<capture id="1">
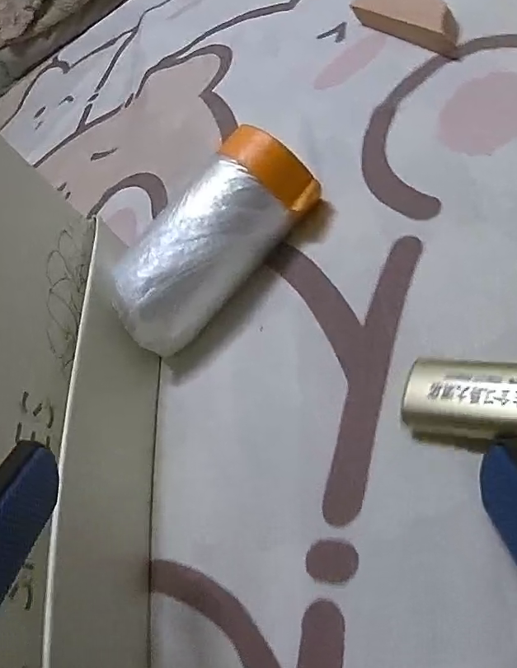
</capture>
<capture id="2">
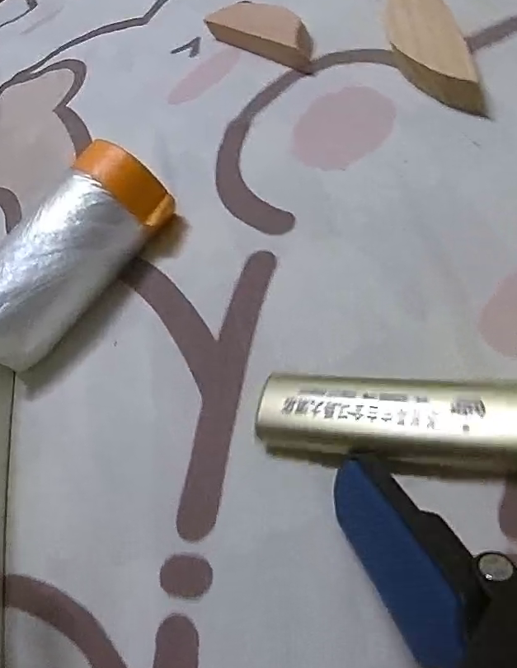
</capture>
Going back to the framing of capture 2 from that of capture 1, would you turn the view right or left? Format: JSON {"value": "right"}
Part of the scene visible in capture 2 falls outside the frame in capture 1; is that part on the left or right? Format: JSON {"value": "right"}
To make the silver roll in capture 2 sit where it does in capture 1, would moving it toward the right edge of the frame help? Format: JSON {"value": "yes"}
